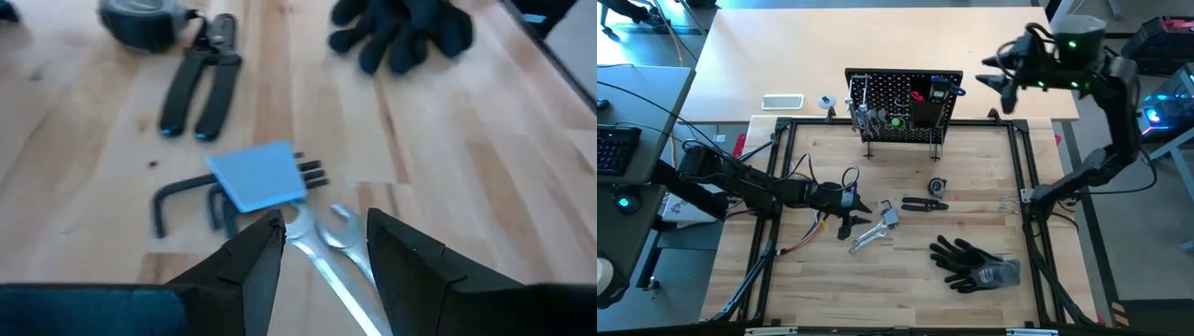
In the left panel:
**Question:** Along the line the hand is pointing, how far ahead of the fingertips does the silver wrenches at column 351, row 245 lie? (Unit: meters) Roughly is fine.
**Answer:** 0.06

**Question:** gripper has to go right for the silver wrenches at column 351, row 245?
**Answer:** Yep.

